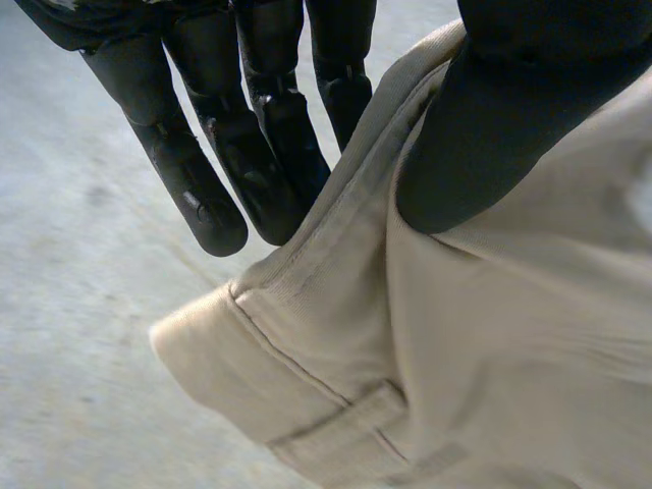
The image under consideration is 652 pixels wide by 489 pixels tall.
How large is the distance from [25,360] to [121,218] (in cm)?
28.8

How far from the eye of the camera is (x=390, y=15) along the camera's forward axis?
1035 millimetres

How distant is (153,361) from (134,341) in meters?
0.049

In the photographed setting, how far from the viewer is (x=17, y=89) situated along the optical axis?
91.5 centimetres

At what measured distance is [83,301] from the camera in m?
0.702

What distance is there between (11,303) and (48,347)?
0.384 ft

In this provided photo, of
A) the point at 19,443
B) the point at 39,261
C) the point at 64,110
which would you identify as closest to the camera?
the point at 19,443

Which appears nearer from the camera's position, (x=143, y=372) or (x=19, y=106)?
(x=143, y=372)

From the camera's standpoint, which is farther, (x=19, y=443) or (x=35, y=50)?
(x=35, y=50)

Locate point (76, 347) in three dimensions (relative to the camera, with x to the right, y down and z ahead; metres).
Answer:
(-0.421, 0.169, 0.667)

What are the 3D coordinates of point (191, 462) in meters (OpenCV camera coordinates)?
(-0.205, 0.323, 0.597)

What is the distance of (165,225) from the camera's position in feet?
2.515

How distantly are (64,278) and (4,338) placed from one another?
0.427 feet

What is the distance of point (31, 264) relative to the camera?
73.1 cm

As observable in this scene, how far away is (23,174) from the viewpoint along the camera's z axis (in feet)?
2.679

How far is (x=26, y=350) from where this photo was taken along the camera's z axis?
0.664 metres

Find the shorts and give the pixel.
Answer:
[509,347]

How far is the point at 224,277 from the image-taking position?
72.5 cm
